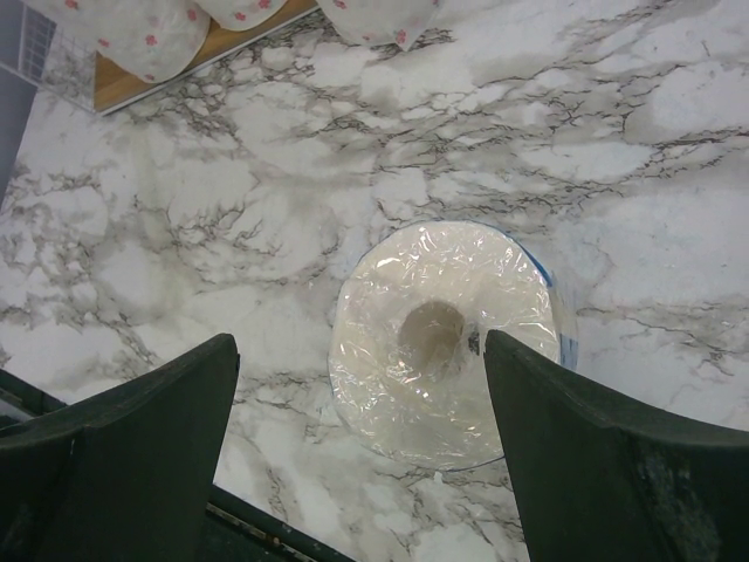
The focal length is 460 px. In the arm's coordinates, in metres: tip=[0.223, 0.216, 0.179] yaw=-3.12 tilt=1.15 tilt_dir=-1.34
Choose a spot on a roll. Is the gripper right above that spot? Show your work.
Roll: at (423, 299)
Going straight down, the gripper lands at: (421, 356)
Error right in the picture: about 0.002 m
Error up in the picture: about 0.026 m
Picture right, in the arm's axes = (cos(yaw), sin(yaw)) = (cos(-3.12), sin(-3.12)) = (-1.000, -0.022)
Picture up, in the arm's axes = (-sin(yaw), cos(yaw)) = (0.022, -1.000)
Move = error right * picture right + error up * picture up = 0.002 * (-1.000, -0.022) + 0.026 * (0.022, -1.000) = (-0.001, -0.026) m
Goal = tip + move = (0.223, 0.216) + (-0.001, -0.026) = (0.222, 0.190) m
Length of the move = sqrt((-0.001)^2 + (-0.026)^2) = 0.026 m
Lined up (within 0.02 m)? 0.026 >= 0.02, so no
